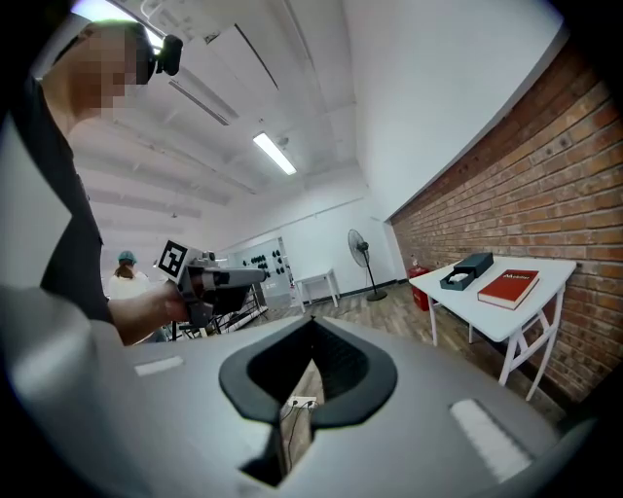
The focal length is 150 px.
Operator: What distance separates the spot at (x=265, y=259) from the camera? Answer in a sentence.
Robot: The depth is 4.0 meters.
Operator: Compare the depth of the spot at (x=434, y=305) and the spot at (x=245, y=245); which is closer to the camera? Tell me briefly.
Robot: The spot at (x=434, y=305), it seems.
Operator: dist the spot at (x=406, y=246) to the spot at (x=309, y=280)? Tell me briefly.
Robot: Around 2.1 meters.
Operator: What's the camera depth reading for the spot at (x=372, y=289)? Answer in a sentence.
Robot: It's roughly 3.2 meters from the lens.
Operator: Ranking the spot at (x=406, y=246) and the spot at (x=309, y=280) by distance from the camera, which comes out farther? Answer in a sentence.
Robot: The spot at (x=309, y=280) is more distant.
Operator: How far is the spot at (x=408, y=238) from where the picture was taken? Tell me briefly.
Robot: About 2.2 meters.
